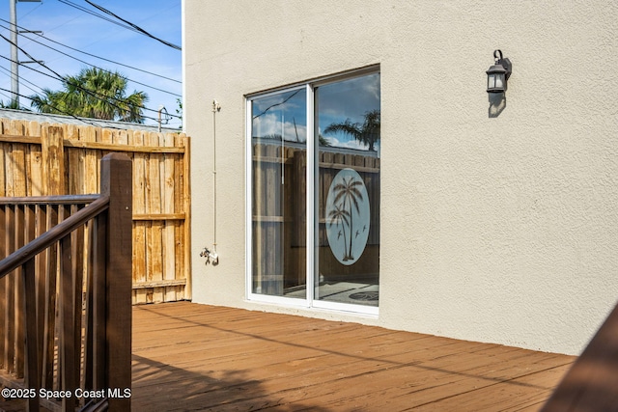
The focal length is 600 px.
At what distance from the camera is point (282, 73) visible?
5.61 meters

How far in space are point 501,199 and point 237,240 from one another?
2.96m

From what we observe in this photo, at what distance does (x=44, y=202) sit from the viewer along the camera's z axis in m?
2.65

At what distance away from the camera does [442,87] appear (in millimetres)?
4352

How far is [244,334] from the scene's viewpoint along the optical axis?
15.2 ft

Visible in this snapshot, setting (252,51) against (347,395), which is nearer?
(347,395)

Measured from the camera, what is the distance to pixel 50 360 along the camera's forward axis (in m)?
2.62

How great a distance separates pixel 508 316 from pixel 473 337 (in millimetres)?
321

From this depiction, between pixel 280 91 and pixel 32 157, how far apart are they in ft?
7.93

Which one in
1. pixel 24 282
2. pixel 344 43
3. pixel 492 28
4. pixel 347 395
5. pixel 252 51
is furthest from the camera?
pixel 252 51

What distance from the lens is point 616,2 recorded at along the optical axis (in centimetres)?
348

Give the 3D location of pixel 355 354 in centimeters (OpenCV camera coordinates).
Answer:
(30, 95, 382)

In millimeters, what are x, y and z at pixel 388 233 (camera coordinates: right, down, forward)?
(622, 211, 4688)

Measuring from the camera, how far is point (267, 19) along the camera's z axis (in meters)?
5.74

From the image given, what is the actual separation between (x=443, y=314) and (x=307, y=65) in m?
2.48

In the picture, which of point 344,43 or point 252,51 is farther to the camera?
point 252,51

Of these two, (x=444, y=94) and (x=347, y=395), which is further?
(x=444, y=94)

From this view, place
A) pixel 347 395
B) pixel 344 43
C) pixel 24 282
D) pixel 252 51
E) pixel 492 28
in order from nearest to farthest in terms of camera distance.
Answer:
pixel 24 282 → pixel 347 395 → pixel 492 28 → pixel 344 43 → pixel 252 51

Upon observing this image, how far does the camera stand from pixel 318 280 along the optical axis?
17.5ft

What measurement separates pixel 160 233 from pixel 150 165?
29.5 inches

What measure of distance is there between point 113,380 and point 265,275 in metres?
3.75

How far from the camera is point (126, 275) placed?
2250mm

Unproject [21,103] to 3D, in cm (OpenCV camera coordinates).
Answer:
(-1074, -383, 2245)
